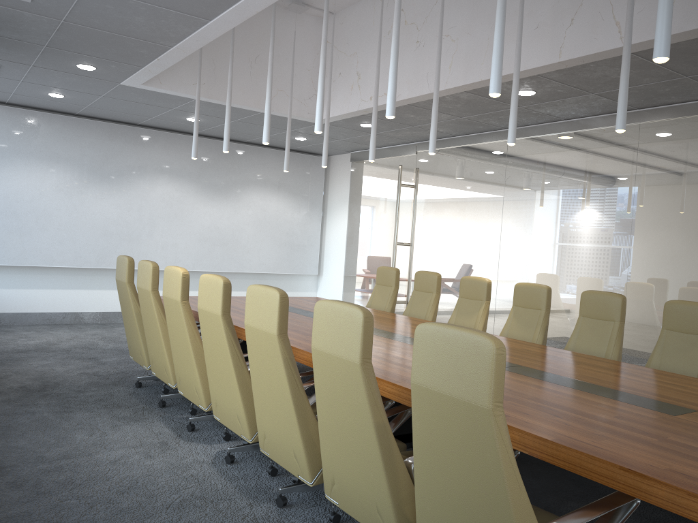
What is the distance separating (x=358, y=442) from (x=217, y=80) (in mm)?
6434

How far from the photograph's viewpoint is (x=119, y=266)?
626 cm

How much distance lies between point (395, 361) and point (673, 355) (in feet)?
8.07

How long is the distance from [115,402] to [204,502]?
7.97 ft

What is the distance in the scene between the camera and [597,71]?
19.1 ft

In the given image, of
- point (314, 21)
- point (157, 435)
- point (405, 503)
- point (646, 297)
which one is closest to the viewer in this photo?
point (405, 503)

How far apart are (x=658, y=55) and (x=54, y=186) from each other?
369 inches

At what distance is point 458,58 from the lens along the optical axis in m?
6.65

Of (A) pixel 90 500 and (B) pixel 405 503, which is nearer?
(B) pixel 405 503

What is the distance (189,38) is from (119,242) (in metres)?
5.67

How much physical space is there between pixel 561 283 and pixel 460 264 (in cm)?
187

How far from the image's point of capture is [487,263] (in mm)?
9056

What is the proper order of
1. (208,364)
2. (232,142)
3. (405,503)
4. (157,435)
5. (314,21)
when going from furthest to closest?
(232,142), (314,21), (157,435), (208,364), (405,503)

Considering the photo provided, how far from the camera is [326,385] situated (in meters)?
3.06

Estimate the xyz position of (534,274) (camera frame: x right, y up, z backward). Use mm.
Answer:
(2563, -174, -8340)

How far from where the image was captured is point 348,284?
12.0 m

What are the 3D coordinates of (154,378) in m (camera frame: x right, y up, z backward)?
(-2.09, -1.26, -6.50)

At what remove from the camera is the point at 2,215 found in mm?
9400

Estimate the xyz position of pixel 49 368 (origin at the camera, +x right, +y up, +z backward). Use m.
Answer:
(-3.49, -1.24, -7.04)

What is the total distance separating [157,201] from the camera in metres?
10.8

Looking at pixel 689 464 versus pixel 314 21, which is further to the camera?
pixel 314 21

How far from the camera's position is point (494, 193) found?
8.99m
